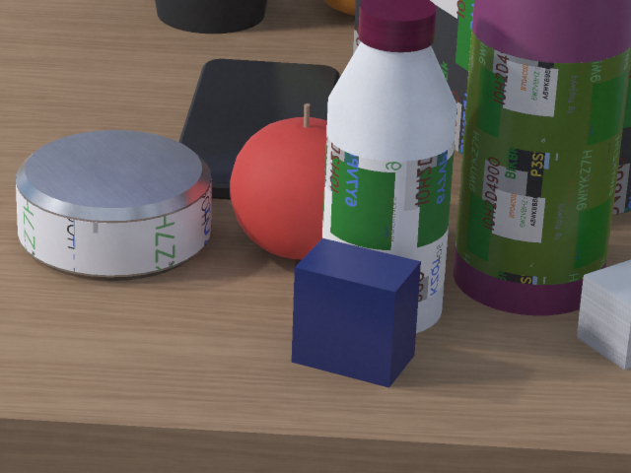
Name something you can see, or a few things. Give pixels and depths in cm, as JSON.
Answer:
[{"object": "bottle", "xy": [393, 146], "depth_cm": 76.9}, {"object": "block", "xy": [355, 311], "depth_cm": 76.7}]

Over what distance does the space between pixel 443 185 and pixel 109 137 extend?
0.576 feet

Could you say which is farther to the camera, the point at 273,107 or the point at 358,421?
the point at 273,107

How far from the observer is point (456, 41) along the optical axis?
947mm

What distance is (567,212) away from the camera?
808 millimetres

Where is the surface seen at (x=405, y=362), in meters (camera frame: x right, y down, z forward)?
(0.036, 0.050, 0.789)

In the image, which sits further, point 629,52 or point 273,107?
point 273,107

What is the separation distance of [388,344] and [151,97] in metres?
0.29

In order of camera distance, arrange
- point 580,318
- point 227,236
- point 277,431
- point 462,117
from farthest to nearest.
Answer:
point 462,117 > point 227,236 > point 580,318 > point 277,431

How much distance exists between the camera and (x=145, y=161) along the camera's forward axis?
868 millimetres

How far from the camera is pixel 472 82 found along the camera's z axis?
806 mm

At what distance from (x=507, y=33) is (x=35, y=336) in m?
0.23

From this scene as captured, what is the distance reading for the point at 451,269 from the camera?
2.831 ft

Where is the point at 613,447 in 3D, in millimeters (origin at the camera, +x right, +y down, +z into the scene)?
(113, 80, 745)

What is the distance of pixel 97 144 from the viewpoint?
881 mm

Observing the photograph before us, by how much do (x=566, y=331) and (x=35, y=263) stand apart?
0.23 meters

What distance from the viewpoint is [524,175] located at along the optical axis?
80.1 centimetres

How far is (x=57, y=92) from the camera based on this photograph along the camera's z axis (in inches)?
39.95
